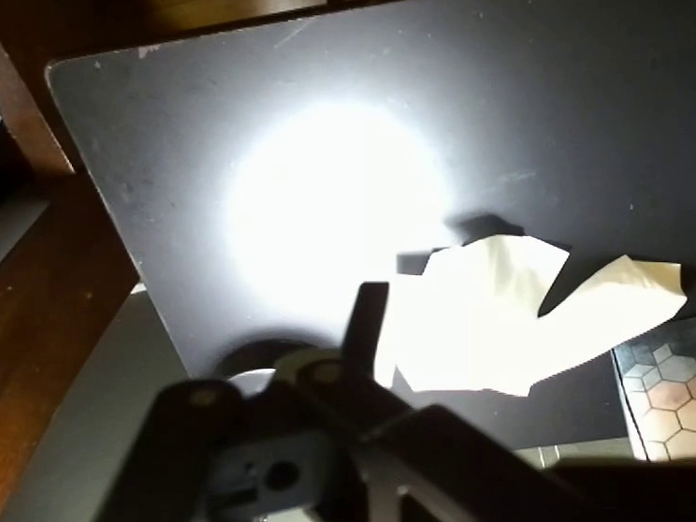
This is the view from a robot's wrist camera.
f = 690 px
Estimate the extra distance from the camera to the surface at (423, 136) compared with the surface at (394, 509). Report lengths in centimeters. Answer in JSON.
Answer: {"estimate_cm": 31.3}
